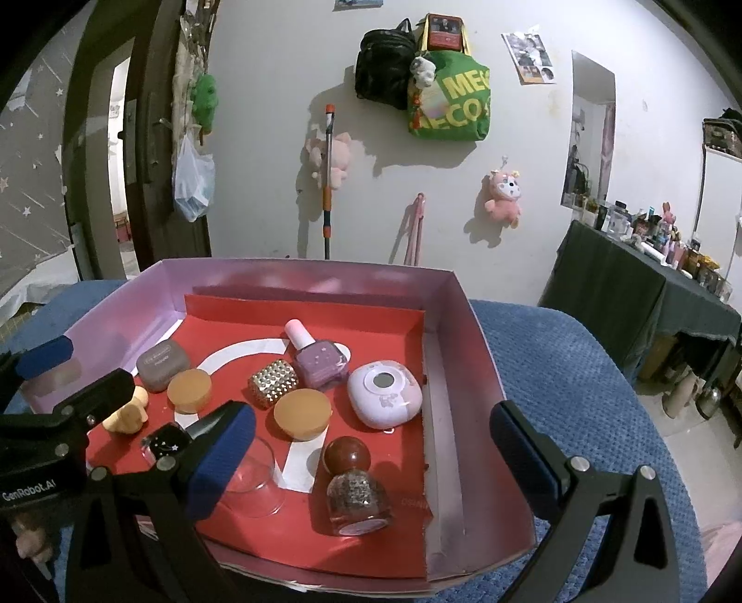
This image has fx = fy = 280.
### What is the true 3D distance from the blue cloth at column 557, row 373 to the red liner at column 295, row 536?
Approximately 10.3 in

### How much is the width of the lilac polish bottle?
Approximately 1.3 in

### Now find how far the lilac polish bottle at column 320, row 365 is from the box at column 480, row 528.
Approximately 6.0 in

### What is the depth value of the lilac polish bottle?
Approximately 8.1 in

### Need to know the nearer one: the red liner or the blue cloth at column 557, row 373.
The red liner

